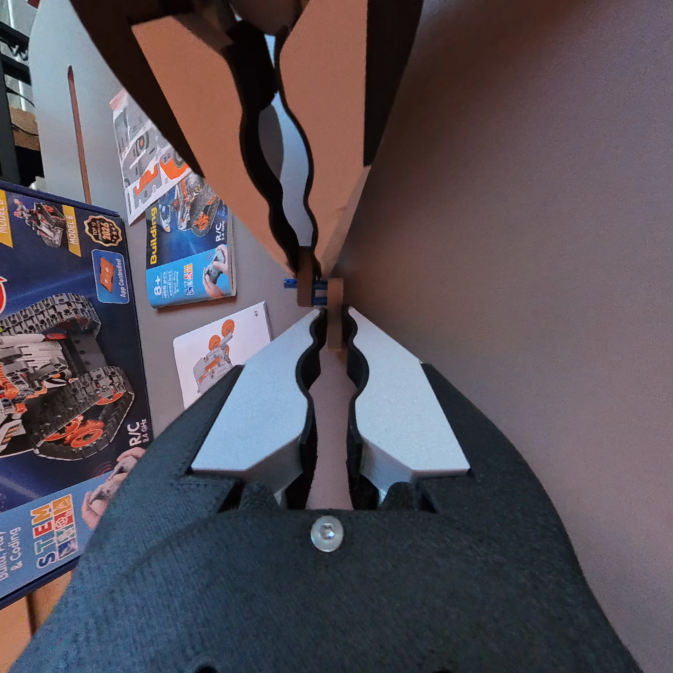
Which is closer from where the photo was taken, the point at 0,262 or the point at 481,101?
the point at 481,101

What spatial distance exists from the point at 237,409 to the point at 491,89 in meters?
0.151

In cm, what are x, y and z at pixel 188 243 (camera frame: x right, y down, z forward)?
(-12.0, -7.6, 22.9)

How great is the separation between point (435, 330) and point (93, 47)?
491 mm

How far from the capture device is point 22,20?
9.012 feet

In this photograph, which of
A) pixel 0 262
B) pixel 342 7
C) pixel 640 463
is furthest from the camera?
pixel 0 262

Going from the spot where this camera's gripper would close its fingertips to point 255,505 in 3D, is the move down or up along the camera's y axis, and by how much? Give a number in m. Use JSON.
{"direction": "down", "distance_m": 0.049}

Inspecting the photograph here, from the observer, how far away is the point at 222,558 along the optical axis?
1.85 inches

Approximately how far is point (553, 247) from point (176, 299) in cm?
25.6

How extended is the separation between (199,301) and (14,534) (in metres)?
0.218

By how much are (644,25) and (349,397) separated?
0.173 m

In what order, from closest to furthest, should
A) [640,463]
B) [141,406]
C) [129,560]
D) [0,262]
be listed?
[129,560]
[640,463]
[0,262]
[141,406]

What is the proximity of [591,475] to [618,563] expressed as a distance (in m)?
0.030

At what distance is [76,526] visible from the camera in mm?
237

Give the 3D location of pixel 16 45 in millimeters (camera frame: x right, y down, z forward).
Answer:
(-1513, -1374, 1334)

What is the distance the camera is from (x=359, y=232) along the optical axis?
14.7 centimetres

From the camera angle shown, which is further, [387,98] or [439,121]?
[439,121]

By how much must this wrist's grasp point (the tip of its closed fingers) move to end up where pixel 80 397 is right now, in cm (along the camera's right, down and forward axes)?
(-22.6, 6.8, 9.7)

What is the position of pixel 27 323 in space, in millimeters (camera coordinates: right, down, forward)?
(-250, -11, 229)

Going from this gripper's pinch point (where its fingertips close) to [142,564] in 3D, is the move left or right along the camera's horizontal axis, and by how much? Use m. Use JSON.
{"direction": "left", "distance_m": 0.031}

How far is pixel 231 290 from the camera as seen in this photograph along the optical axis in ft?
0.664

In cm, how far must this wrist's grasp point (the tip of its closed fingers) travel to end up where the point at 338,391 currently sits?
4.6

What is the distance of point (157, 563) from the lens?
1.84 inches

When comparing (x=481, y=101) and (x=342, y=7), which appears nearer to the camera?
(x=342, y=7)

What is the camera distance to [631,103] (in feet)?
0.297

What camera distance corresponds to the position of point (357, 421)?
7.5 centimetres

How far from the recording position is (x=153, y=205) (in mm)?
259
